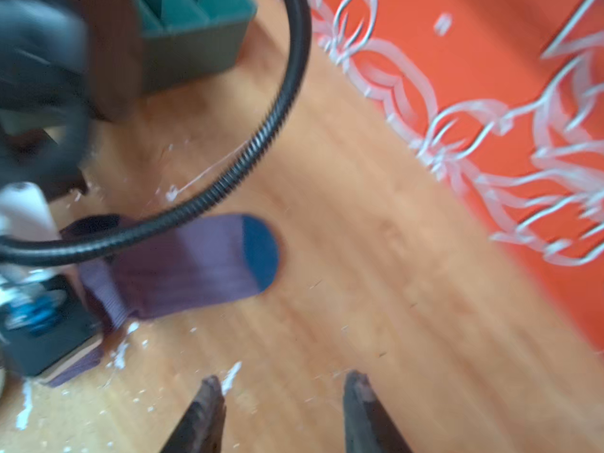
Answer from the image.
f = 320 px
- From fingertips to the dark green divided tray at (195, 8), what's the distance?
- Something like 410mm.
